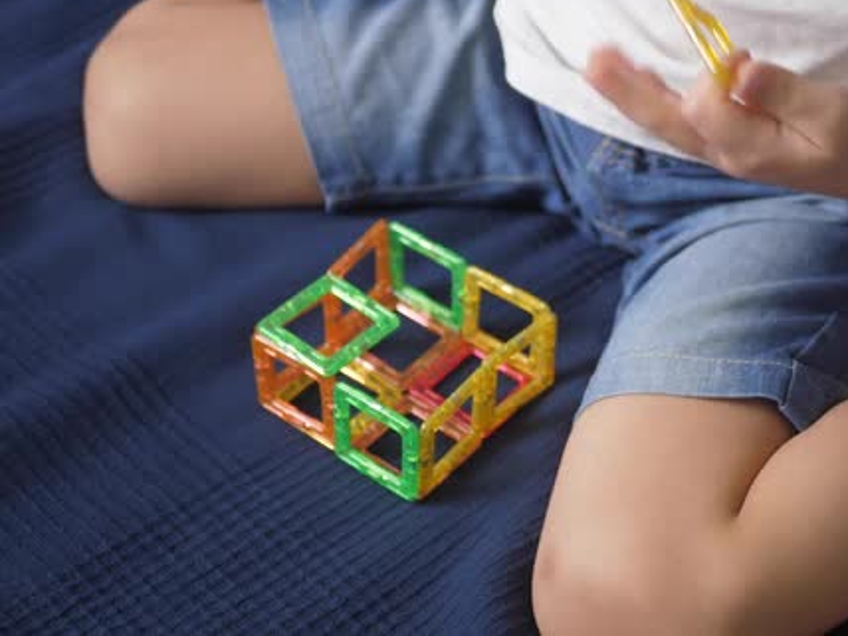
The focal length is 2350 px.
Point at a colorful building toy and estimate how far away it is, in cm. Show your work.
Location: (415, 387)
Opposite edges: (256, 363), (553, 359)
Apparent span = sqrt((553 - 256)**2 + (363 - 359)**2) = 297 px
Real span ~ 13.1 cm
Distance = focal length * real span / apparent span = 2350 * 13.1 / 297 = 103.7 cm
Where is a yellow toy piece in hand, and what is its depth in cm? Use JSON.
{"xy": [702, 34], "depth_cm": 88.5}
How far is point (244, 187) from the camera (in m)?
1.125
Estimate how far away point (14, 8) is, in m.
1.234
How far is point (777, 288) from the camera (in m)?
0.997
